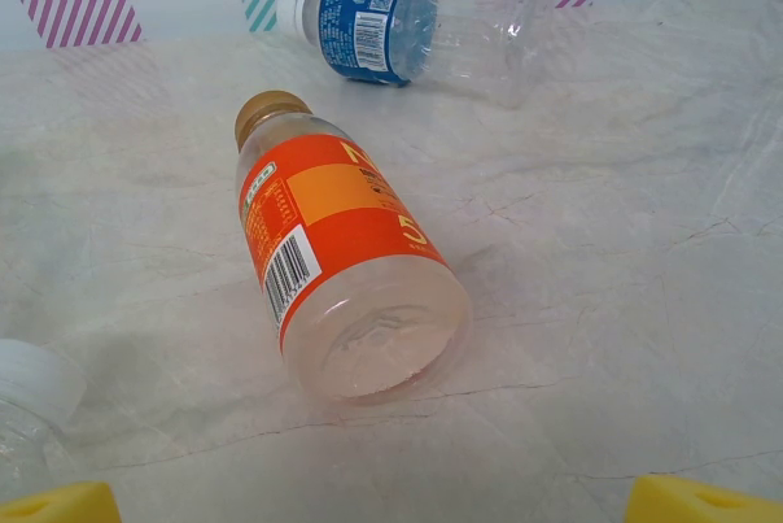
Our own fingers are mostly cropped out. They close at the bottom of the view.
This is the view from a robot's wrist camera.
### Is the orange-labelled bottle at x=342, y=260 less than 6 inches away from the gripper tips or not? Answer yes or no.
Yes

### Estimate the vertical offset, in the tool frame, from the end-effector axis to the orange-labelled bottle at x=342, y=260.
1.0 inches up

